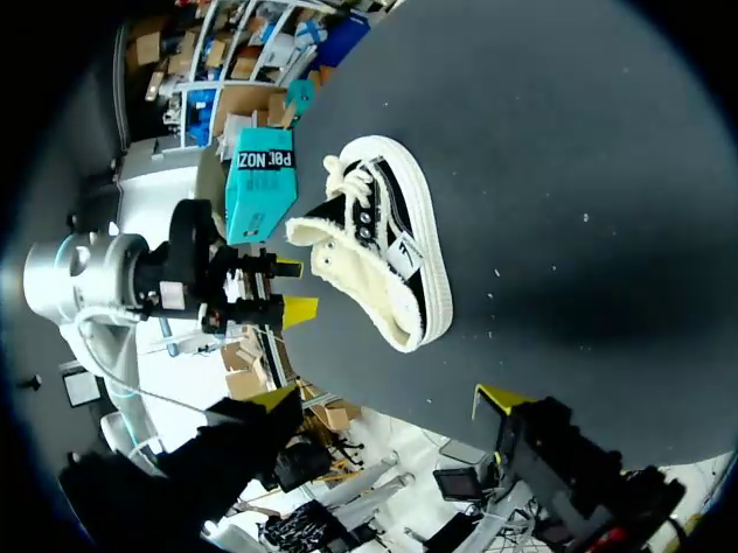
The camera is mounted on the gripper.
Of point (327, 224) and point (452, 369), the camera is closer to point (327, 224).
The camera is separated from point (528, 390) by 18 centimetres.
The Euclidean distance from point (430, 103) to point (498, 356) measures 28 centimetres.
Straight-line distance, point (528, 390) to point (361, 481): 194 centimetres.
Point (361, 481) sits 141 centimetres from the camera.
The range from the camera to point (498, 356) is 21 centimetres.
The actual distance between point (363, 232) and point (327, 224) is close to 3 centimetres.
